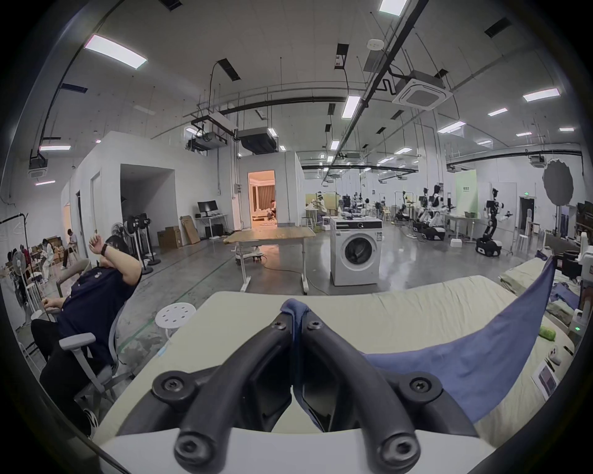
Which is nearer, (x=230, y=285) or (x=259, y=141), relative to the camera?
(x=230, y=285)

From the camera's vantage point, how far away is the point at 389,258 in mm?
3001

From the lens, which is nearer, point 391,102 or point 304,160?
point 391,102

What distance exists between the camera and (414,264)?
8.535 feet

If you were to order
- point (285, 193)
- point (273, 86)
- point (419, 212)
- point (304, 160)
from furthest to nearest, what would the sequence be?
point (304, 160) → point (285, 193) → point (419, 212) → point (273, 86)

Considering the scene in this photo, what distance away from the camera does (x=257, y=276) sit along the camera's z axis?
254.6 centimetres

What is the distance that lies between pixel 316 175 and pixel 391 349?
27.276 ft

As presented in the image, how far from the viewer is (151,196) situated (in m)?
4.206

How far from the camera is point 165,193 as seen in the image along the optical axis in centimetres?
417.4

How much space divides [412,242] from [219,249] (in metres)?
5.062

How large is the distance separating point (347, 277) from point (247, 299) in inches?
58.19

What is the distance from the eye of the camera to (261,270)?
9.159 ft

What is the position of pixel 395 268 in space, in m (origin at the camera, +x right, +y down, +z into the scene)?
(1.602, 0.498, 2.544)

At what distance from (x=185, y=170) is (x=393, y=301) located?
5.974 m

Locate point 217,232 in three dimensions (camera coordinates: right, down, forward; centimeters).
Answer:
(-270.8, -17.2, 561.7)

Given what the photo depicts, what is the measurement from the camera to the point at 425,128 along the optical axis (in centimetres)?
482.6

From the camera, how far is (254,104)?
3494 mm

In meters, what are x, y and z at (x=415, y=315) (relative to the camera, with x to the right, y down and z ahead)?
(0.559, 0.368, 0.649)

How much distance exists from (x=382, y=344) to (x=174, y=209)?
5.528 metres

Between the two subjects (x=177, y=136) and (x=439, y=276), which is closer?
(x=439, y=276)

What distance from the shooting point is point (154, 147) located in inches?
123.89

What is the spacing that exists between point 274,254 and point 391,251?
254.4 cm

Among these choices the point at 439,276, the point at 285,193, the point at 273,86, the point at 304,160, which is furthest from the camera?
the point at 304,160
